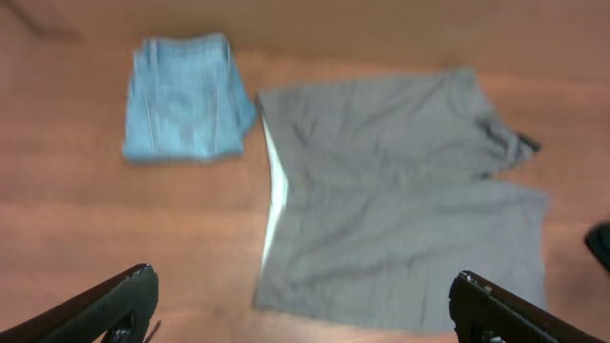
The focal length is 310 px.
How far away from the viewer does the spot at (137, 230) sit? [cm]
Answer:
53 centimetres
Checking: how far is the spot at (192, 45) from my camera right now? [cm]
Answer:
60 centimetres
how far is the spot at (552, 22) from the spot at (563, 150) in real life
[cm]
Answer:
27 centimetres
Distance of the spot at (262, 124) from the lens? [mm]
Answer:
634 millimetres
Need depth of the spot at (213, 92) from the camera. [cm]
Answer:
58 centimetres
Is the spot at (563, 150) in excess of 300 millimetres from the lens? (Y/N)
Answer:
Y
